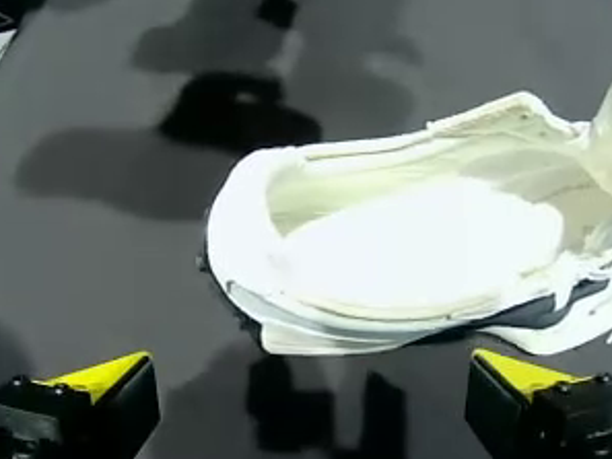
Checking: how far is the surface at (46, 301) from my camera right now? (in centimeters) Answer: 24.5 centimeters.
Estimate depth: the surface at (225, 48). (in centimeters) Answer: 30.3 centimeters.
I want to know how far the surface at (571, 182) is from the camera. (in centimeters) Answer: 18.0 centimeters.
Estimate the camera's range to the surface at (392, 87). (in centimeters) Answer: 28.5 centimeters.
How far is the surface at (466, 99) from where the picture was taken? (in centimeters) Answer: 28.0 centimeters.
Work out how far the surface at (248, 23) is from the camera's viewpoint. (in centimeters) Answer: 31.1 centimeters.
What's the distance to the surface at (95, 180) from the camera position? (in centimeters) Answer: 27.1 centimeters.
